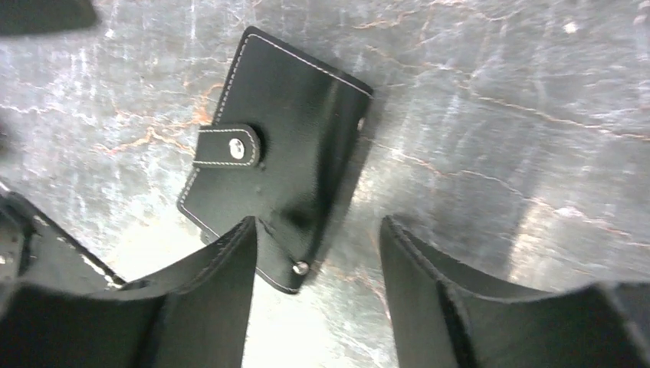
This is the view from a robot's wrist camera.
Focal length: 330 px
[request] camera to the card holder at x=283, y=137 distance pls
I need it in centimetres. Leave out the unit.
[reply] 15
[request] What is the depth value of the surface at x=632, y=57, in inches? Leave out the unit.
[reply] 4
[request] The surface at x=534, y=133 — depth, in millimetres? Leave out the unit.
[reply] 127
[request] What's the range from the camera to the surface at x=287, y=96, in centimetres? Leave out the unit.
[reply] 15
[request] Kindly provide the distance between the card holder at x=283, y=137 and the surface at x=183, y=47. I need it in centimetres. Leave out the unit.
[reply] 10
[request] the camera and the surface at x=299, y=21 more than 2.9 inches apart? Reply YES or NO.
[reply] YES
